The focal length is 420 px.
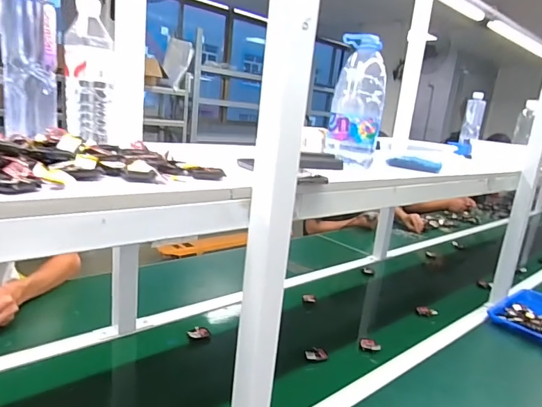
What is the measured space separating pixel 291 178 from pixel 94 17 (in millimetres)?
409

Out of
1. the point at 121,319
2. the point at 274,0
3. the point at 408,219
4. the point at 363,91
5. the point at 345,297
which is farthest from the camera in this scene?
the point at 408,219

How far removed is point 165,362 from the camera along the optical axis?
92.6 centimetres

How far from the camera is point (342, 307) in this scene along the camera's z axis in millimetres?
1449

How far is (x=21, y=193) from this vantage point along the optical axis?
0.379 m

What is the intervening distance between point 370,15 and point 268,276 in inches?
75.09

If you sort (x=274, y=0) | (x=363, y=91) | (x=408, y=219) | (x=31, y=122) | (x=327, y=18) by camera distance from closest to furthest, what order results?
(x=274, y=0) < (x=31, y=122) < (x=363, y=91) < (x=408, y=219) < (x=327, y=18)

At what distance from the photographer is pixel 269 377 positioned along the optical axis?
22.38 inches

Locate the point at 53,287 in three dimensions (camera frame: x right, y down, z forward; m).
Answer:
(-0.528, 0.205, 1.029)

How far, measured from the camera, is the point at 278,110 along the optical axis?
490mm

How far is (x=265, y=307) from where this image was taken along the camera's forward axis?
53.3 cm

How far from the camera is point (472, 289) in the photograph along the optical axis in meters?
1.286

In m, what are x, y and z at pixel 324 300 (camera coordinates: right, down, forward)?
(0.189, 0.339, 1.437)

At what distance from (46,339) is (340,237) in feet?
3.783

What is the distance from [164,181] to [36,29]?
28.5 cm

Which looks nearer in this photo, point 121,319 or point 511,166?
point 121,319

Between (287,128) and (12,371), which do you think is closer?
(287,128)

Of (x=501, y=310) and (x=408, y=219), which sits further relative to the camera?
(x=408, y=219)

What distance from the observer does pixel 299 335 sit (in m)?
1.122

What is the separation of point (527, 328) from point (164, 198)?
0.951 metres

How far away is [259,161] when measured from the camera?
50.7 centimetres

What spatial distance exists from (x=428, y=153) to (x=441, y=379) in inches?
29.50

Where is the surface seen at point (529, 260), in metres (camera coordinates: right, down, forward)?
(1.465, 0.321, 2.294)
